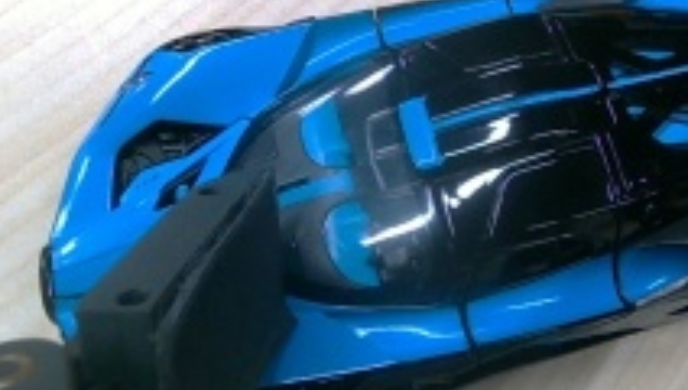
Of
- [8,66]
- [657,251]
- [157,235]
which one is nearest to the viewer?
[157,235]

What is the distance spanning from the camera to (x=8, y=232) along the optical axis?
5.63 inches

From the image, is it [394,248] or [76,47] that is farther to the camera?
[76,47]

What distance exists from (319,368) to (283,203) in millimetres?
28

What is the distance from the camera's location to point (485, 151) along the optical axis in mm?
107

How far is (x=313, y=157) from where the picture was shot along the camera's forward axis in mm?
114

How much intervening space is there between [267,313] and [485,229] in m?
0.035

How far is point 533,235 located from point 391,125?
2.8 centimetres

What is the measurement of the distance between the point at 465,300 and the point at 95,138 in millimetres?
68

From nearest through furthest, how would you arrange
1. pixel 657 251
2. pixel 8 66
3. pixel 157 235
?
pixel 157 235
pixel 657 251
pixel 8 66

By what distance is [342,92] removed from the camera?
0.382ft

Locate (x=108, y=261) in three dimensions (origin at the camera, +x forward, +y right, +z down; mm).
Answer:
(103, -32, 9)

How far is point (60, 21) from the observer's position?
0.162 meters

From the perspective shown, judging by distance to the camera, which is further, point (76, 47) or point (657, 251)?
point (76, 47)

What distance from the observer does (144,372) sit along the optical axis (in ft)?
0.219

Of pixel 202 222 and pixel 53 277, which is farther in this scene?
pixel 53 277

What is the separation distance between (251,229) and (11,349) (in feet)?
0.087

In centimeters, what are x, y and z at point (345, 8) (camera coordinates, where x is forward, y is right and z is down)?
(15.8, 0.1, -4.2)

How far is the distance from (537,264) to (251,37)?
6.1 centimetres

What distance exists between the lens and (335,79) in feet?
0.387

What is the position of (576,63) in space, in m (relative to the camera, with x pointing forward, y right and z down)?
(0.109, 0.038, -0.021)

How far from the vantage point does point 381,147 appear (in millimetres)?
111

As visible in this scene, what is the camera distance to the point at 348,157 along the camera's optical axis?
112mm
